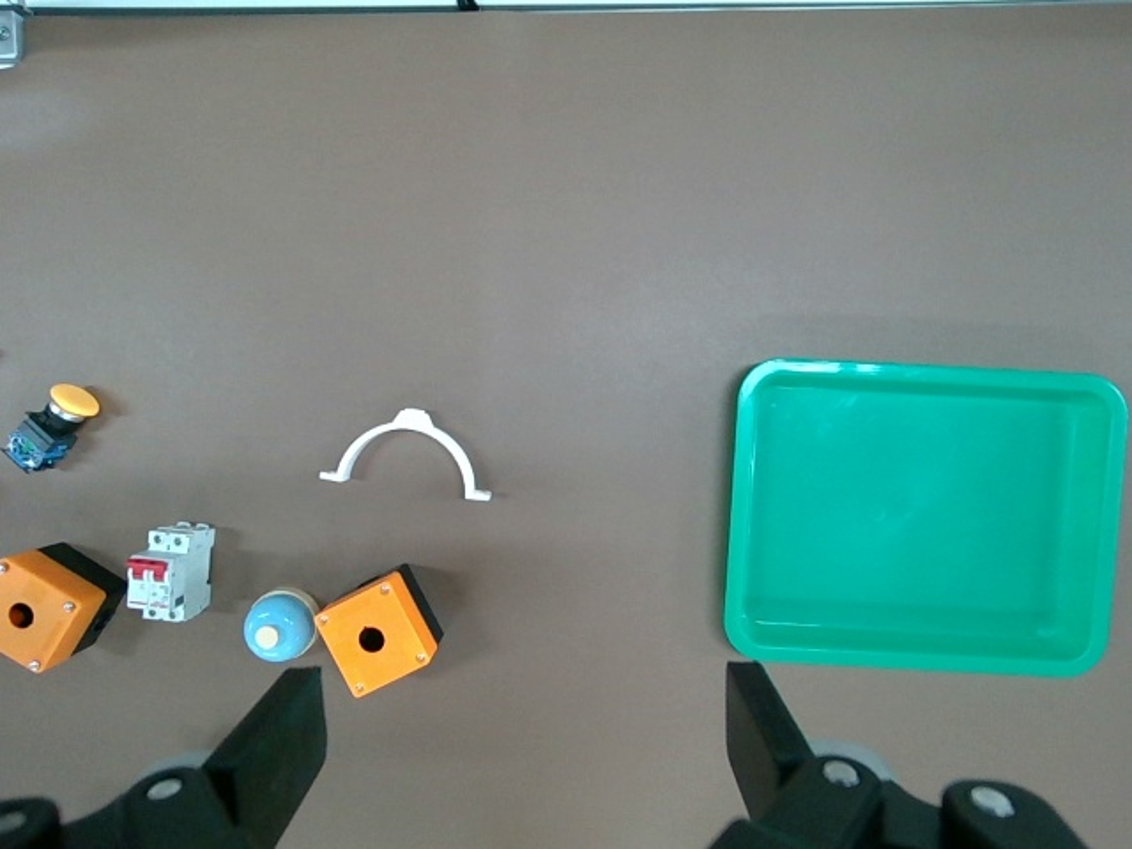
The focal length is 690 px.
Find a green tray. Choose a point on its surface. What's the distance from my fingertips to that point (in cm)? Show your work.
Where the fingertips would meet: at (525, 676), depth: about 16.4 cm
Green tray: at (925, 512), depth: about 60.7 cm
Ahead = object depth - fingertip depth = 60.7 - 16.4 = 44.3 cm
Right of the fingertips: about 32.8 cm
Down from the fingertips: about 1.6 cm
Straight-line distance = sqrt(ahead^2 + right^2 + down^2) = sqrt(44.3^2 + 32.8^2 + 1.6^2) = 55.1 cm
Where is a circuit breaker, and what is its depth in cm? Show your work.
Location: (170, 575)
Edge pixels: (166, 619), (173, 526)
Apparent size = sqrt((173 - 166)^2 + (619 - 526)^2) = 93 px
Real size: about 7.8 cm
Distance from the camera = focal length * real size / apparent size = 690 * 7.8 / 93 = 57.9 cm
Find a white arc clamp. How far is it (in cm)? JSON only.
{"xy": [411, 420], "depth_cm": 60.3}
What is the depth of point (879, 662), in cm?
59.3
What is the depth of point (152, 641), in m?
0.632
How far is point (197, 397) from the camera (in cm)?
61.9
